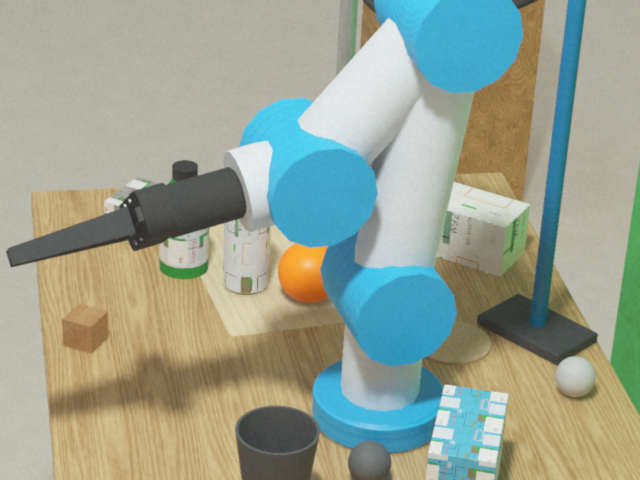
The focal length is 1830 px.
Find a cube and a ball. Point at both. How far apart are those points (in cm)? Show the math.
Cube: pixel (85, 328), depth ≈ 196.5 cm
Ball: pixel (369, 461), depth ≈ 177.3 cm
Gap across the image ≈ 32.3 cm
Depth gap = 196.5 - 177.3 = 19.2 cm
Straight-line distance = √(gap across the image² + depth gap²) = √(32.3² + 19.2²) = 37.6 cm
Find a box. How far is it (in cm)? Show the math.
Position in the image: (483, 230)
Opposite edges: (474, 268), (495, 195)
Size in pixels = √((495 - 474)² + (268 - 195)²) = 76 px
True size ≈ 9.4 cm
Distance = focal length · true size / size in pixels = 1830 · 9.4 / 76 = 226.3 cm
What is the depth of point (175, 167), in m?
2.080
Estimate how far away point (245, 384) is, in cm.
194.1
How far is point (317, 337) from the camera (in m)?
2.029
